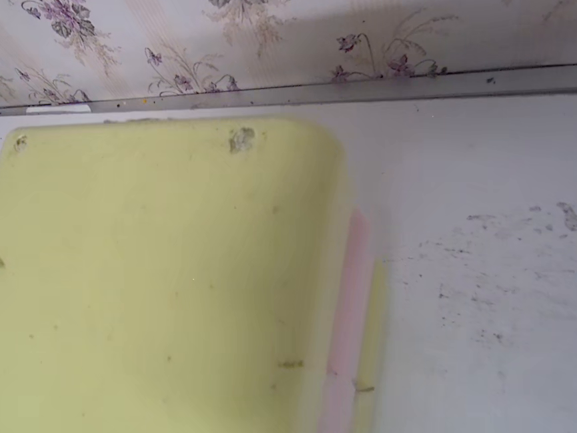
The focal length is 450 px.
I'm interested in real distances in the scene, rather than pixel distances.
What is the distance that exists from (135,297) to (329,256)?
0.075 meters

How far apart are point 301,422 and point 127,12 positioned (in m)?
0.426

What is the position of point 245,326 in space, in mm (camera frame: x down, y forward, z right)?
(35, 154, -16)

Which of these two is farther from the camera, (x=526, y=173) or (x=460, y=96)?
(x=460, y=96)

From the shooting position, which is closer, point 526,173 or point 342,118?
point 526,173

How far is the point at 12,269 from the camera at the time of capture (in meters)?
0.190

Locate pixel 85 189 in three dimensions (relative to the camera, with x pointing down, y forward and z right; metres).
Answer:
(-0.012, 0.193, -0.094)

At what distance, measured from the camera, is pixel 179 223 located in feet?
0.568

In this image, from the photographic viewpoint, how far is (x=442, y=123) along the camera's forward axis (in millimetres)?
421

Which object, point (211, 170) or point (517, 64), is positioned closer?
point (211, 170)

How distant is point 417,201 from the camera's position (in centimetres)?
40.0

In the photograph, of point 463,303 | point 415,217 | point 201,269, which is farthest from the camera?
point 415,217

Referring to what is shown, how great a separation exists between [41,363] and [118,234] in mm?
60

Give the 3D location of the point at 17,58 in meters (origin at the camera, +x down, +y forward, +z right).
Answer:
(-0.199, 0.539, -0.359)

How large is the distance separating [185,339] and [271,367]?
0.031 metres

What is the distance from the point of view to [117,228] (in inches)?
7.10

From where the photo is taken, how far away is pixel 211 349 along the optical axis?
0.499 feet

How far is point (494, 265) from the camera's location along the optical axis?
366 mm

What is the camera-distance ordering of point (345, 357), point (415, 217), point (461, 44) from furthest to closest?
point (461, 44)
point (415, 217)
point (345, 357)

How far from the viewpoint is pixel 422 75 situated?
464mm

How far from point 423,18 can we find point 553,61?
0.350 ft

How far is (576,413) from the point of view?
0.322 meters

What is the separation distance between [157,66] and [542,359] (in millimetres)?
431
